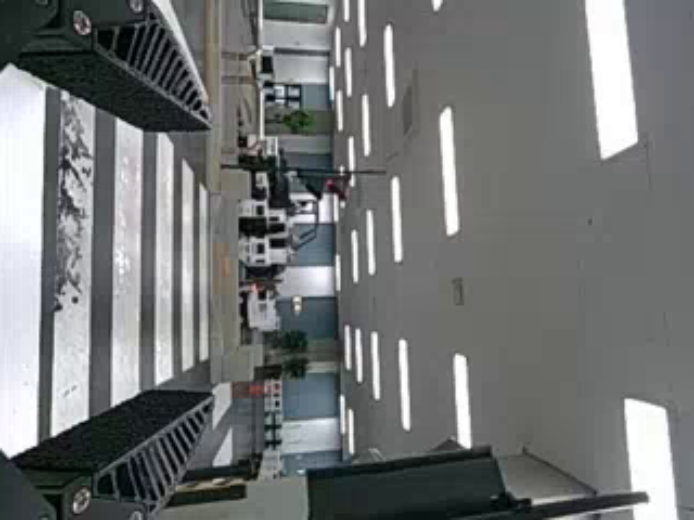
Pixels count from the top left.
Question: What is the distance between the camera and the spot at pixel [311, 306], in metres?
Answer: 13.165

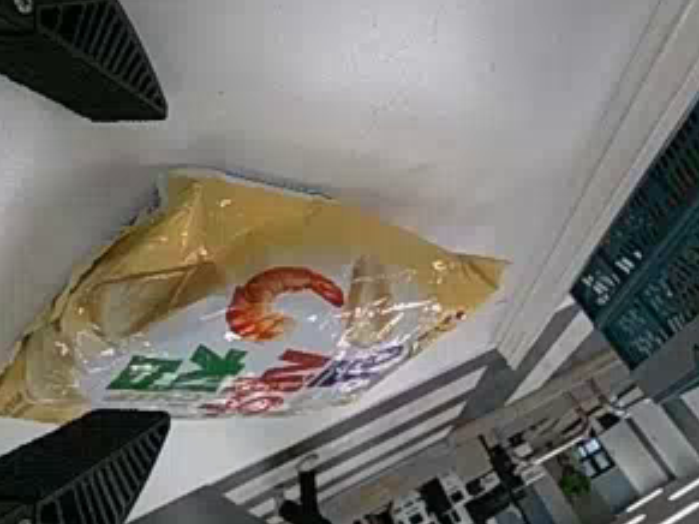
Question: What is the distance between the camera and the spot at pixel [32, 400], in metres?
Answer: 0.225

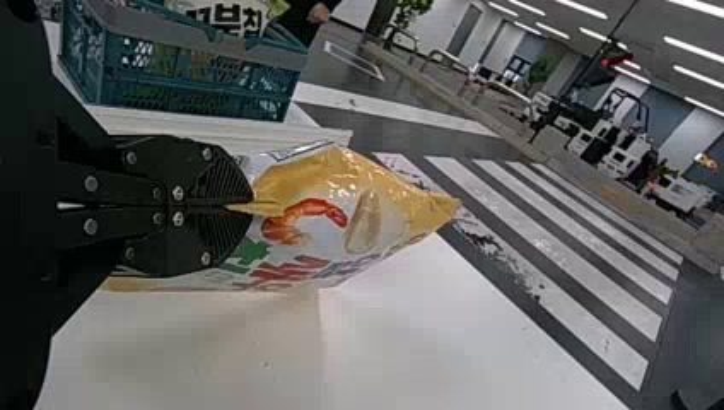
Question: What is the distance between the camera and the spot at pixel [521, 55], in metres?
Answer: 11.873

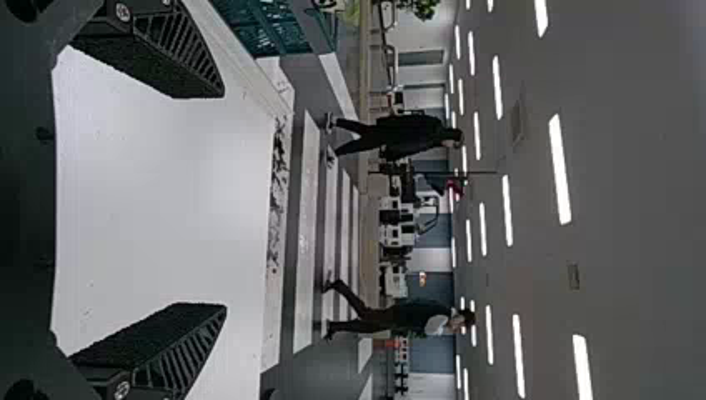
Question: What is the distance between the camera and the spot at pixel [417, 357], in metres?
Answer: 13.765

